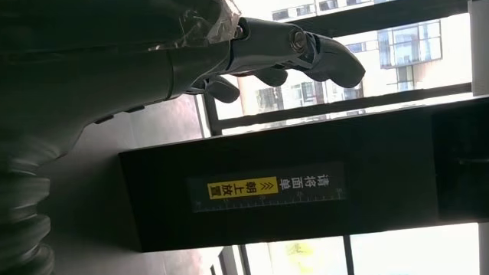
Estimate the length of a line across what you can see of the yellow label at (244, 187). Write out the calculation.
True size: about 8.2 cm
Edge pixels: (208, 191), (277, 184)
Size in the image = sqrt((277 - 208)^2 + (191 - 184)^2) = 69 px
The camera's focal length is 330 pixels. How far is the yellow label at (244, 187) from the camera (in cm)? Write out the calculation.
Depth = focal length * true size / size in the image = 330 * 8.2 / 69 = 39.2 cm
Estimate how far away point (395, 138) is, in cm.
34.6
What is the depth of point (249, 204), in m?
0.387
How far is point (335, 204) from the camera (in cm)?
37.1
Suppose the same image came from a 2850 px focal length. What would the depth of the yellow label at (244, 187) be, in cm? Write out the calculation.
Depth = focal length * true size / size in the image = 2850 * 8.2 / 69 = 338.7 cm
